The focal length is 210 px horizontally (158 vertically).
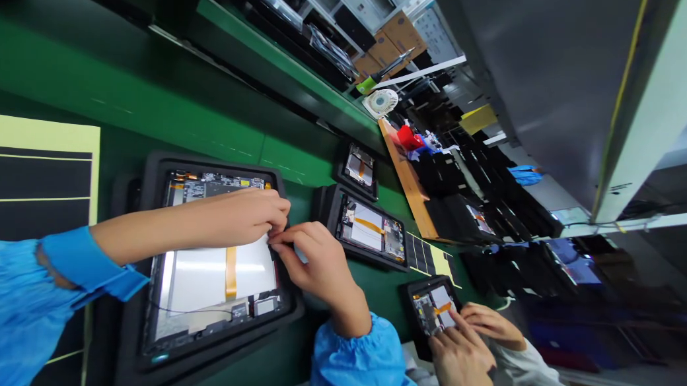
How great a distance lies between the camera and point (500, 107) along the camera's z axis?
959mm

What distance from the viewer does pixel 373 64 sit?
2.57 metres

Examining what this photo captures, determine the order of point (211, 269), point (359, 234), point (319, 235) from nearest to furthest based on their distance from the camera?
point (211, 269)
point (319, 235)
point (359, 234)

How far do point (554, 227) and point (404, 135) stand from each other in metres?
0.70

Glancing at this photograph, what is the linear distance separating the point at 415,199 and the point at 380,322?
0.54 meters

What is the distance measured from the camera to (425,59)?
11.731 feet

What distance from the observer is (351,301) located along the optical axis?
242 mm

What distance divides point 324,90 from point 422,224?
0.72 meters

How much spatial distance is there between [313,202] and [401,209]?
40.1cm

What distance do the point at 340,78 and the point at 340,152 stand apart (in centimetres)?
56.0

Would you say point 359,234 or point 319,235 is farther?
point 359,234

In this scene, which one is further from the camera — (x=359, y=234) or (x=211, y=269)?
(x=359, y=234)

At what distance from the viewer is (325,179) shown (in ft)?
1.52

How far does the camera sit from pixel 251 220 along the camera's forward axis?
184mm

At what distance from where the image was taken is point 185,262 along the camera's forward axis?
17.8 cm

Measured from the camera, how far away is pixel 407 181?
765 millimetres

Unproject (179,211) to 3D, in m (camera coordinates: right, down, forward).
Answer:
(-0.131, 0.019, 0.151)

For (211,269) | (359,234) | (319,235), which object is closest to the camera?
(211,269)

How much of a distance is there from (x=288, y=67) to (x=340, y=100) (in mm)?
261

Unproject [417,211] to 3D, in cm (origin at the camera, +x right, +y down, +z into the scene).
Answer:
(24.2, 7.9, 71.6)

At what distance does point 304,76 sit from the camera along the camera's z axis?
0.68 metres

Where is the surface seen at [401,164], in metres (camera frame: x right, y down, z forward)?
(0.224, -0.146, 0.826)
